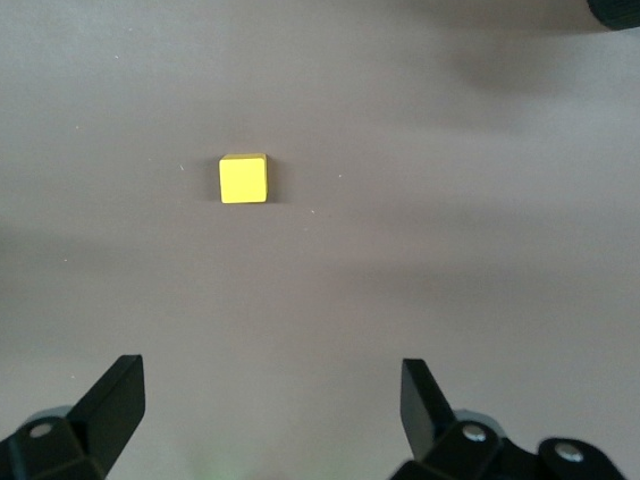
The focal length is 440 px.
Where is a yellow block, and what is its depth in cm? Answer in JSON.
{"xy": [243, 173], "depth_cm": 48.6}
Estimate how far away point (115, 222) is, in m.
0.547
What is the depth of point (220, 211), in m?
0.547
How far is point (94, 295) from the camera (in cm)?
57.0
